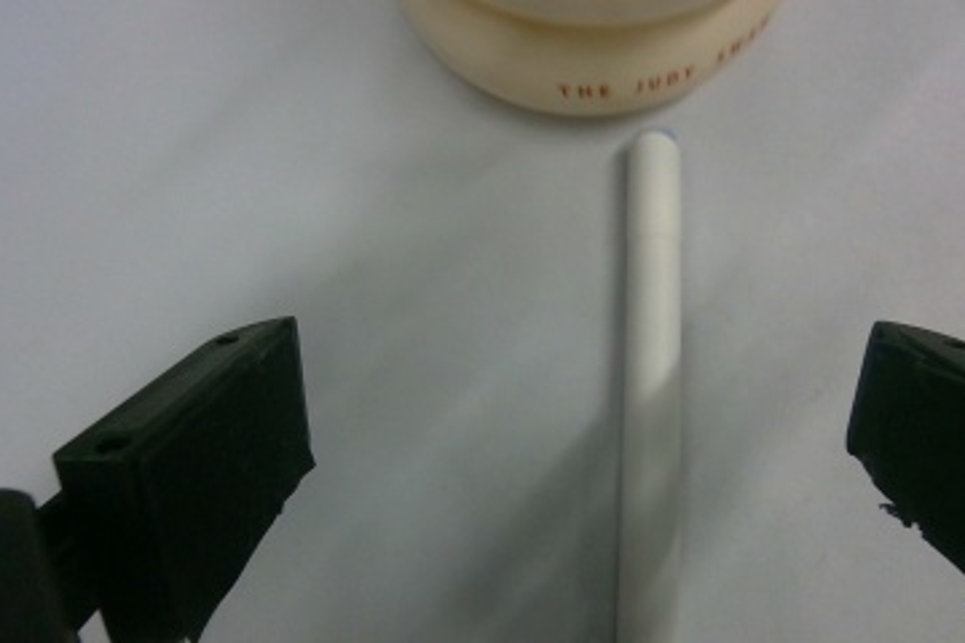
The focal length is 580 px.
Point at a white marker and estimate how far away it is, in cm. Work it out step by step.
Location: (650, 432)
Endpoints: (625, 386), (678, 387)
Size in the image = sqrt((678 - 625)**2 + (387 - 386)**2) = 53 px
True size ~ 1.2 cm
Distance = focal length * true size / size in the image = 580 * 1.2 / 53 = 13.1 cm
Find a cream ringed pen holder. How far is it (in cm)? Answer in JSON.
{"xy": [572, 57], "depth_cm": 12.3}
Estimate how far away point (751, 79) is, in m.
0.15
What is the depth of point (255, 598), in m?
0.14
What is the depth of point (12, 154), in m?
0.16
